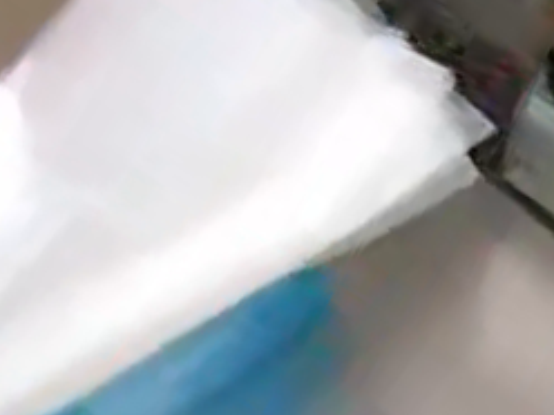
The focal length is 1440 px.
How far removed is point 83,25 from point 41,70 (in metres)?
0.023

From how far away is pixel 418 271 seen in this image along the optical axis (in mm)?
579

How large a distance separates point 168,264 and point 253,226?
3.1cm

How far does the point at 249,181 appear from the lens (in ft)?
1.625

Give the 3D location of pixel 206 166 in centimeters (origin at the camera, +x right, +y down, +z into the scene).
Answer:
(-2.4, -1.4, 50.2)

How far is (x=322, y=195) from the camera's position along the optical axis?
0.489 m

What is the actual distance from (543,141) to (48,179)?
0.205 metres

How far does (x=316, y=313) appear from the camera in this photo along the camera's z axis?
1.848 feet

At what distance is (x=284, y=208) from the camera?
0.489m

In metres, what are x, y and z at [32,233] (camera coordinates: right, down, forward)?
(-0.084, 0.009, 0.499)

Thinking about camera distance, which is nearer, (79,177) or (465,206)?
(79,177)

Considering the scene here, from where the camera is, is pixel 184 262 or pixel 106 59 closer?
pixel 184 262

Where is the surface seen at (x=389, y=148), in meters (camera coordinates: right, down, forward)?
(0.038, -0.020, 0.488)

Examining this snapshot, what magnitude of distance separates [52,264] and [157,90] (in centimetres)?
7.8

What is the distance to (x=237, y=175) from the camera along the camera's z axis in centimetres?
49.8

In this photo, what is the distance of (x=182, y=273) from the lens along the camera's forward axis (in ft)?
1.575

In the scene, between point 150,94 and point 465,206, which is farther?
point 465,206

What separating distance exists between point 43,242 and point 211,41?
0.096 m

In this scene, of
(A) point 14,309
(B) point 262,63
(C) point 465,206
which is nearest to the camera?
(A) point 14,309

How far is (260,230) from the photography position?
19.12 inches

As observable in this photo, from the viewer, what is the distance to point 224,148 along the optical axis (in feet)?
1.652

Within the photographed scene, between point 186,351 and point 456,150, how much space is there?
131 millimetres

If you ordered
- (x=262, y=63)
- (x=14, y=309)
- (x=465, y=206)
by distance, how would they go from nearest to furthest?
(x=14, y=309) < (x=262, y=63) < (x=465, y=206)
